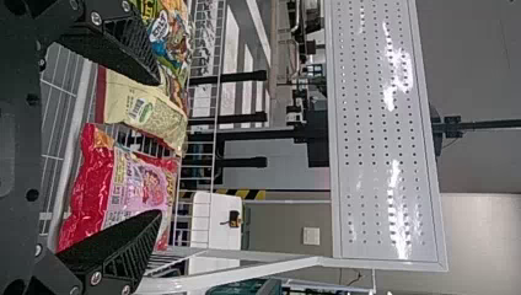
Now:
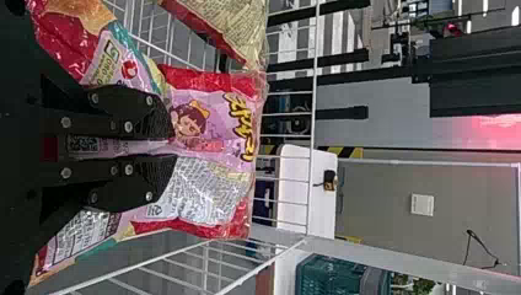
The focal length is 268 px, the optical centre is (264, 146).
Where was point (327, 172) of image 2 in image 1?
[232, 212]
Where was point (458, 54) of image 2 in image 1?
[322, 125]
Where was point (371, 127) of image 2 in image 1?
[272, 172]
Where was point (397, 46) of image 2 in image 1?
[298, 99]
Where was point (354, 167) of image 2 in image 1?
[258, 207]
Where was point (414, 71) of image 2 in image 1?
[295, 135]
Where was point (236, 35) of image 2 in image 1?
[170, 139]
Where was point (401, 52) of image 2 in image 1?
[301, 105]
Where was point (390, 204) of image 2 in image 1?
[287, 237]
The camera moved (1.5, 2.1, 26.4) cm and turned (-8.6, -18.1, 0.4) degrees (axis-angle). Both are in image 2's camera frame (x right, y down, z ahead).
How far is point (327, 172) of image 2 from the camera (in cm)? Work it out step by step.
Match in image 1: (232, 212)
Lens distortion: small
Corrected for the turn = (232, 212) rotated by (8.6, 18.1, -0.4) degrees = (318, 171)
Shift in x = 318 - 327 = -9 px, too small to triangulate
Depth by eye ~ 104.2 cm
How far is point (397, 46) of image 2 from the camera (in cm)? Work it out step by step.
Match in image 1: (298, 99)
Lens distortion: small
Corrected for the turn = (298, 99) rotated by (8.6, 18.1, -0.4) degrees = (394, 48)
Shift in x = 394 - 397 = -3 px, too small to triangulate
Depth by eye ~ 752.7 cm
